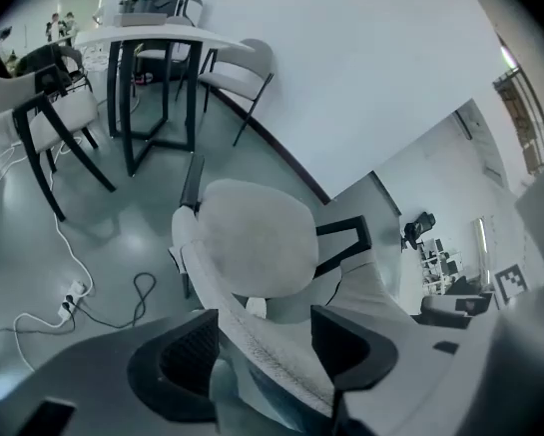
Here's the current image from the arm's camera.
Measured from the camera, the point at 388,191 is 315 cm away.
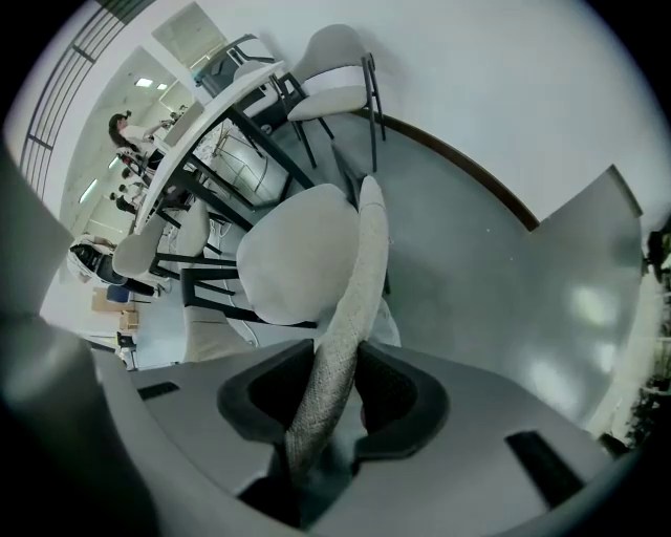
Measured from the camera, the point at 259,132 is 47 cm away.
